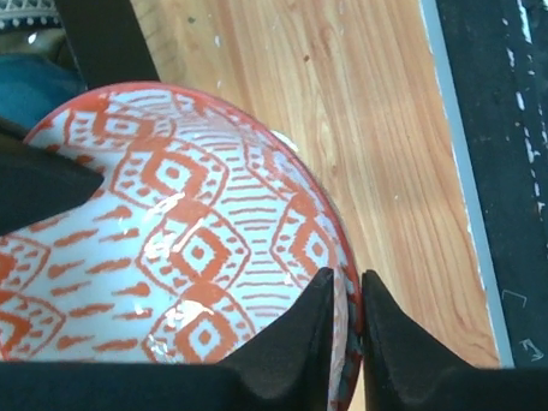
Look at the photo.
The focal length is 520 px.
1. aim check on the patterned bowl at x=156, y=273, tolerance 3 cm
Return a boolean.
False
